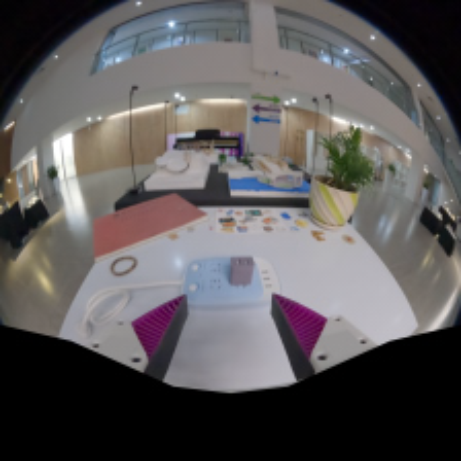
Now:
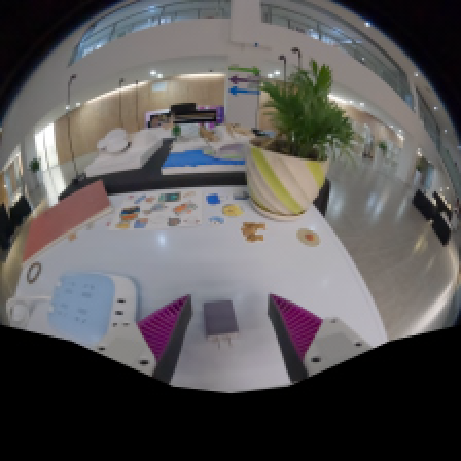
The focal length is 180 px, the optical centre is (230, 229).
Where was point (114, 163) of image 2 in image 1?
[177, 181]
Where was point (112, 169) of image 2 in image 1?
[175, 186]
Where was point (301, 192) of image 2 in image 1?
[345, 211]
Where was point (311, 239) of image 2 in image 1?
[350, 240]
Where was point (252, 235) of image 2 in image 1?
[319, 238]
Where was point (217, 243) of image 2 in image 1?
[301, 242]
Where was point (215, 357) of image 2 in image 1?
[325, 296]
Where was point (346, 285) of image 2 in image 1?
[374, 263]
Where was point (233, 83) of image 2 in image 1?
[256, 111]
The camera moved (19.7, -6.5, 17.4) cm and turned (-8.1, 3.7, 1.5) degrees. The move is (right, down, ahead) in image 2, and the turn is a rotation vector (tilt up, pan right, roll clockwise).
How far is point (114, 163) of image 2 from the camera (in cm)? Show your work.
Same point in image 1: (177, 181)
Lens distortion: too large to triangulate
Depth ≈ 66.5 cm
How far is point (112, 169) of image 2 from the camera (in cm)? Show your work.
Same point in image 1: (175, 186)
Lens distortion: too large to triangulate
Depth ≈ 67.6 cm
